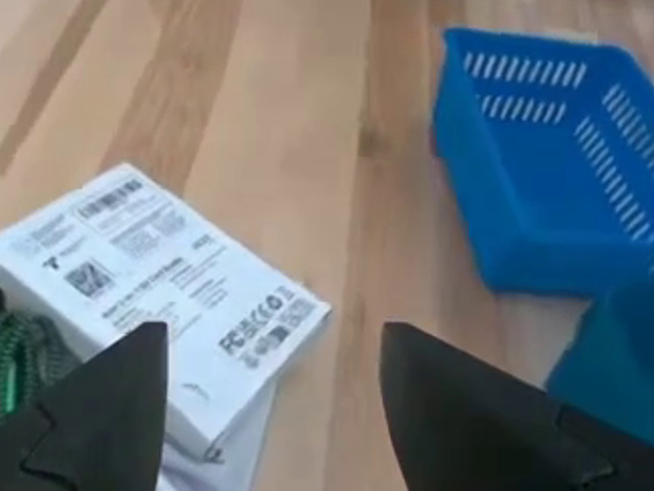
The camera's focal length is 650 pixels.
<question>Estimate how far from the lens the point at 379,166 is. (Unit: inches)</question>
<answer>15.1 in</answer>
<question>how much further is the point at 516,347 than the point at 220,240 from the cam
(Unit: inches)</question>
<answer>1.8 in</answer>
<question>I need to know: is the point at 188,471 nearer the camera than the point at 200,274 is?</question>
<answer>yes</answer>
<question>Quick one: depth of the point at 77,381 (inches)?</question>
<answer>3.0 in</answer>
